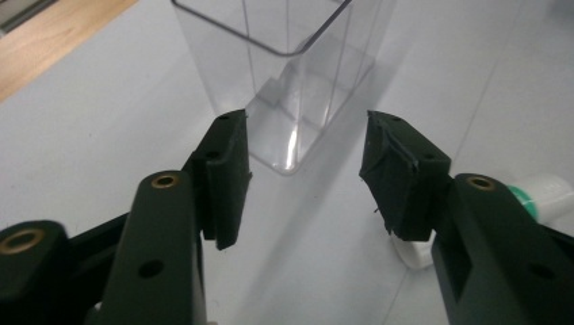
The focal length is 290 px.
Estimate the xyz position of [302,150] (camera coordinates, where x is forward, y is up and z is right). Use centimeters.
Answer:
(19.1, 0.8, 1.0)

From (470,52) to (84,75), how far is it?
312 mm

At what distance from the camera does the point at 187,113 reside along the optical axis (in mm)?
216

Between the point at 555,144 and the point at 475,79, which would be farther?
the point at 475,79

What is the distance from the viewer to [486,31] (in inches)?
9.80

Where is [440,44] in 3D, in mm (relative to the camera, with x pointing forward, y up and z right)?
(242, 99, 127)

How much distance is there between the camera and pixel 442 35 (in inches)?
9.70

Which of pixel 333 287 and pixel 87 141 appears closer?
pixel 333 287

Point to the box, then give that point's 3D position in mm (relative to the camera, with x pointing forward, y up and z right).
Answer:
(291, 88), at (114, 29, 2)

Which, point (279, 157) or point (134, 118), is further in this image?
point (134, 118)

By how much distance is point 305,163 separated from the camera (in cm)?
19.4

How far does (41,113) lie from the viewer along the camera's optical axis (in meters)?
0.217

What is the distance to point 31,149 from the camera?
0.202 m

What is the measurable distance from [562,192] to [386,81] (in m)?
0.125

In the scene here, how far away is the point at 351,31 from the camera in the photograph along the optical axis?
5.25 inches

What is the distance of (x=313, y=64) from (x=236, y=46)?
0.097ft

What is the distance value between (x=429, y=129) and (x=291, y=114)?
4.79 inches

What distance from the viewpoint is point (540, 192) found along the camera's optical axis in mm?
156
